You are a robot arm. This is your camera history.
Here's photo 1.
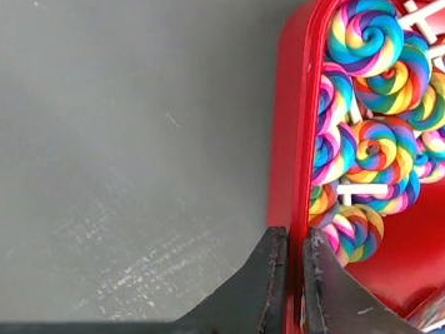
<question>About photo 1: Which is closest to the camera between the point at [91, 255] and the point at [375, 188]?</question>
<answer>The point at [375, 188]</answer>
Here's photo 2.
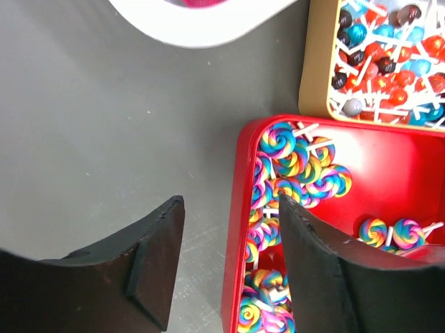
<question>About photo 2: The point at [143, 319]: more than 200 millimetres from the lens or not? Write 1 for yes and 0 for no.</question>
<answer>0</answer>
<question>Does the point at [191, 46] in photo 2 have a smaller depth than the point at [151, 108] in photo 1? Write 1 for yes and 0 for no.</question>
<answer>1</answer>
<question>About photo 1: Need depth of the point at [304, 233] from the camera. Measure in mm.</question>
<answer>About 130 millimetres</answer>
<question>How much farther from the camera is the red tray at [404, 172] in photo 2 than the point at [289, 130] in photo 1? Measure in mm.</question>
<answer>89 millimetres</answer>
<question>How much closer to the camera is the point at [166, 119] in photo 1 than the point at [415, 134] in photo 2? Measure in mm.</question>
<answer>32 millimetres</answer>
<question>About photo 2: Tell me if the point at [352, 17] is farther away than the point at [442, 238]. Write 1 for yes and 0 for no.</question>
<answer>0</answer>
